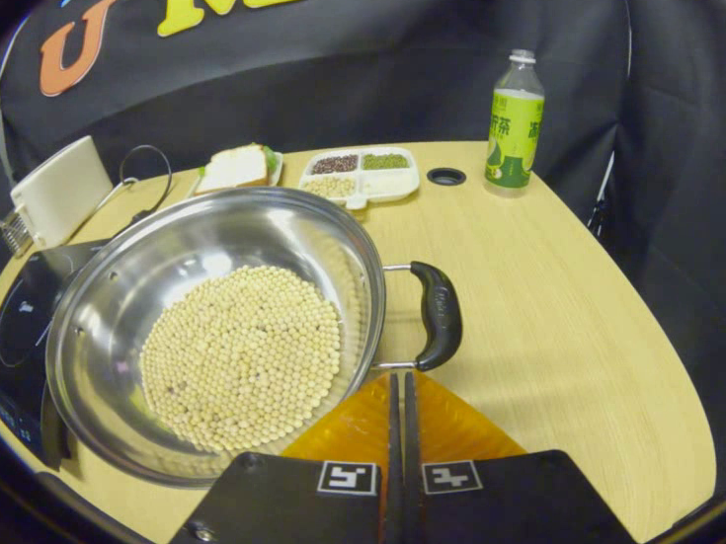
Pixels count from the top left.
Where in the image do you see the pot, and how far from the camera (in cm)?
(217, 330), 24.9cm
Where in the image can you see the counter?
(552, 325)
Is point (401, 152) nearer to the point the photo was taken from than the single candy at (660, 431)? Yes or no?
I don't see any single candy in this image.
